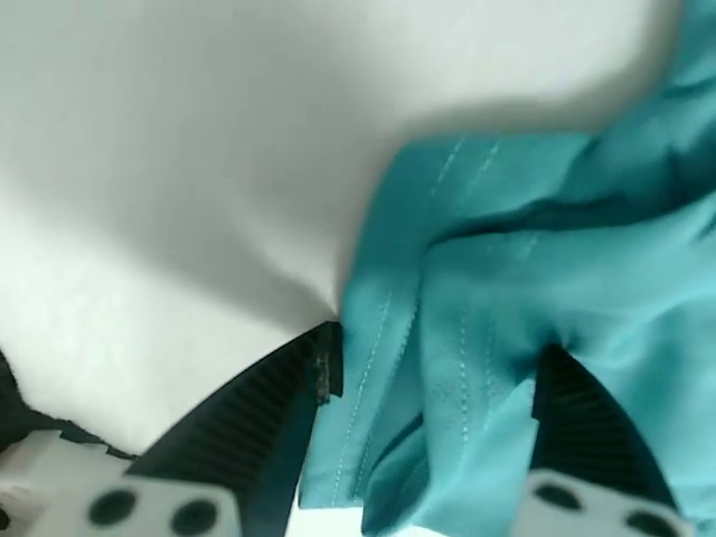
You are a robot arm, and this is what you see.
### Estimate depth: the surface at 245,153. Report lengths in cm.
It's 8.5 centimetres away.

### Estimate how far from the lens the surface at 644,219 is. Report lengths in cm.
Its depth is about 9.5 centimetres.

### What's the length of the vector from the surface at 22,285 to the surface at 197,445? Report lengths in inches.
About 2.5 inches.

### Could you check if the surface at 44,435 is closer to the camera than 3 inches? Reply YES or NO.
NO.

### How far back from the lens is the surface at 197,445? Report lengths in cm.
8.7 centimetres from the camera.

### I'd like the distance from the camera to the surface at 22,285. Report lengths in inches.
Depth: 4.6 inches.

